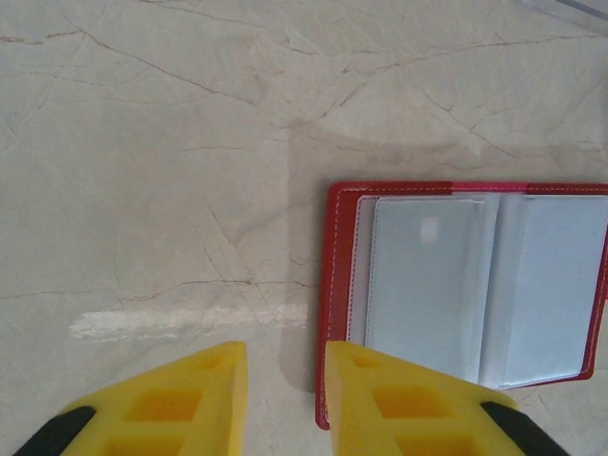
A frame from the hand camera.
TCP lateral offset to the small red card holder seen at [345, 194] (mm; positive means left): -23
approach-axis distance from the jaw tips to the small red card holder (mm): 74
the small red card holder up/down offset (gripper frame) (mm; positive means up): 9
